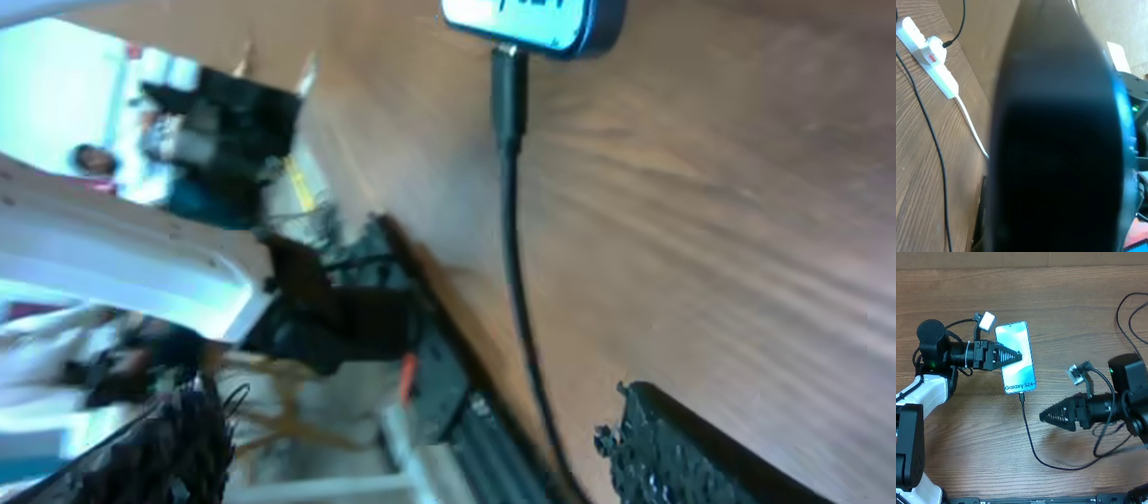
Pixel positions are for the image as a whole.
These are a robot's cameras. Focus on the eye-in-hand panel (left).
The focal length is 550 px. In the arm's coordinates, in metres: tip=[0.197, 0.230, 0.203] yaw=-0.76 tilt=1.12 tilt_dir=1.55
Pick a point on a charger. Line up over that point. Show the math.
Charger: pixel (509, 93)
Where the gripper would land: (879, 394)
Offset right in the image ≈ -0.004 m
Offset up in the image ≈ 0.071 m
Image right, in the arm's axes = (cos(yaw), sin(yaw)) = (cos(-0.76), sin(-0.76)) = (0.725, -0.689)
Image up, in the arm's axes = (-sin(yaw), cos(yaw)) = (0.689, 0.725)
Move = offset right · image right + offset up · image up = -0.004 · (0.725, -0.689) + 0.071 · (0.689, 0.725) = (0.046, 0.054) m
New position = tip + move = (0.197, 0.230) + (0.046, 0.054) = (0.243, 0.284) m
Length of the move = √(0.046² + 0.054²) = 0.071 m
Lined up before moving (within 0.02 m)? 0.071 ≥ 0.02, so no
